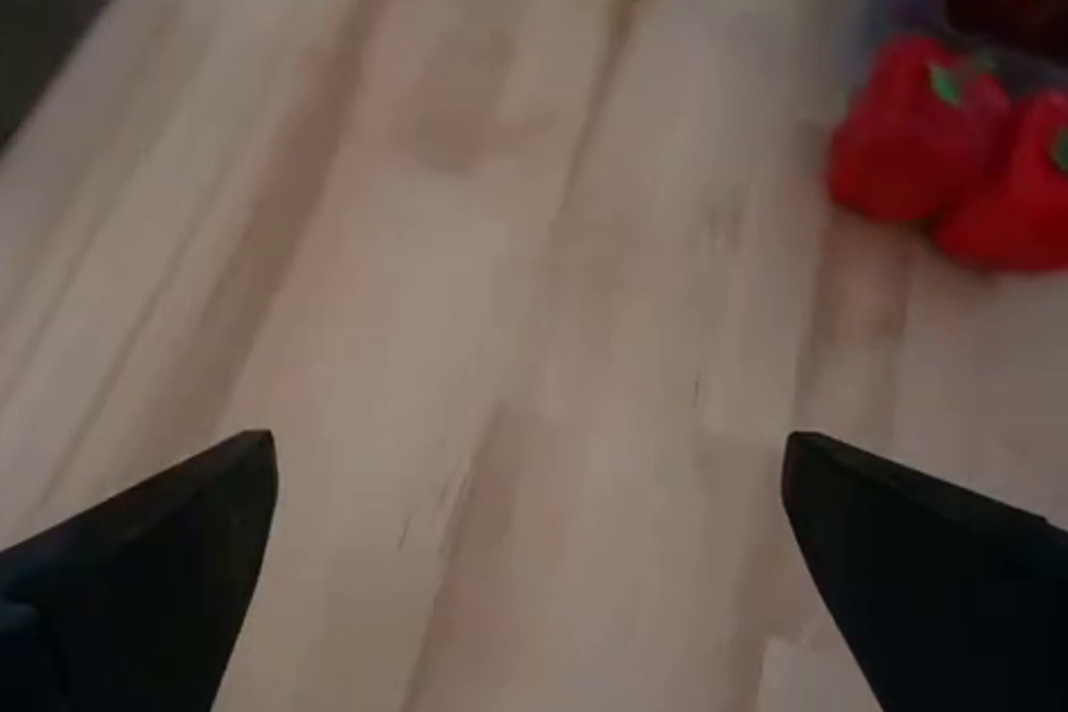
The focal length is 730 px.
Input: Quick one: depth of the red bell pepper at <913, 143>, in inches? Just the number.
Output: 12.9
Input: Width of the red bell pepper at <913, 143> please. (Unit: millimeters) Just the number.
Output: 65
